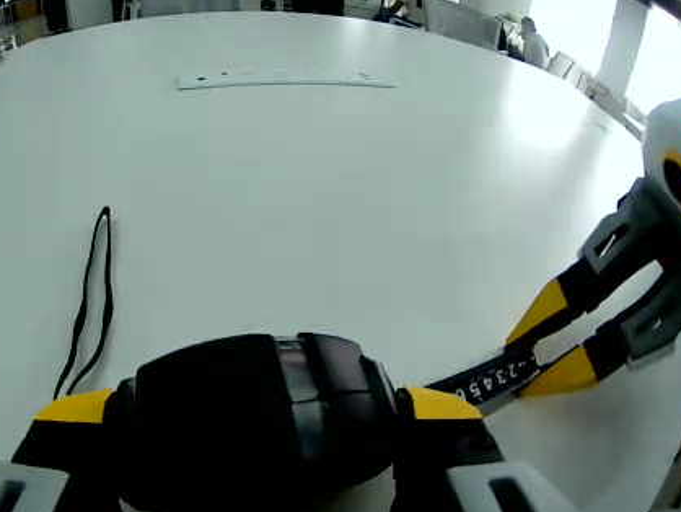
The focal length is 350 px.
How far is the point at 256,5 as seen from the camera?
2329 mm

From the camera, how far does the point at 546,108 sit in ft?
2.182

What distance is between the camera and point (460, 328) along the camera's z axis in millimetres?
194

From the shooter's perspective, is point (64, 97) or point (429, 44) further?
point (429, 44)

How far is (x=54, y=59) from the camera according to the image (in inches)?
15.32

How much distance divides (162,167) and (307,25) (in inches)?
25.97

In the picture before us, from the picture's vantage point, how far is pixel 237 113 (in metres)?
0.309

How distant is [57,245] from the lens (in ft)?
0.531

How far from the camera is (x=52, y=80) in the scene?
323mm

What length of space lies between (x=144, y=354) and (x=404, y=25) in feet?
9.641

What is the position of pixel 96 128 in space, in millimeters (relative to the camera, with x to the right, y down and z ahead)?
(-229, -124, 252)

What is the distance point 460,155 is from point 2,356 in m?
0.417

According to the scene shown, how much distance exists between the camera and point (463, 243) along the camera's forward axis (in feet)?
0.805

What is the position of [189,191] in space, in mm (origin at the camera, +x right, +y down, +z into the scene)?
(-104, -45, 220)

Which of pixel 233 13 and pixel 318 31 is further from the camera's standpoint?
pixel 233 13

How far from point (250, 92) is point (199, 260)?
0.831ft

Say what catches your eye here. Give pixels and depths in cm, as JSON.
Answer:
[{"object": "black tape measure", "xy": [254, 445], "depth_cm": 6.6}]

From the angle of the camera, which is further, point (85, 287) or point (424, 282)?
point (424, 282)
